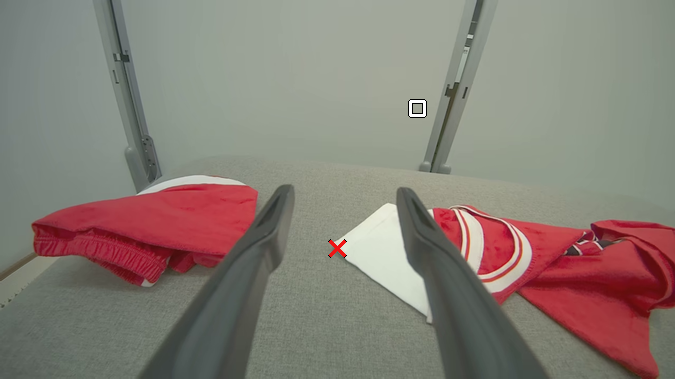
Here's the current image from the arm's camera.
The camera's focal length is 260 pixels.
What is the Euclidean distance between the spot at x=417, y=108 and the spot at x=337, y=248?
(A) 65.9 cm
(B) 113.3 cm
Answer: A
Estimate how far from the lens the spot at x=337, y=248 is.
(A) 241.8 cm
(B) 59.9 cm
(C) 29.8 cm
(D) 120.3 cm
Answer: C
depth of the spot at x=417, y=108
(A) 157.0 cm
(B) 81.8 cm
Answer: B
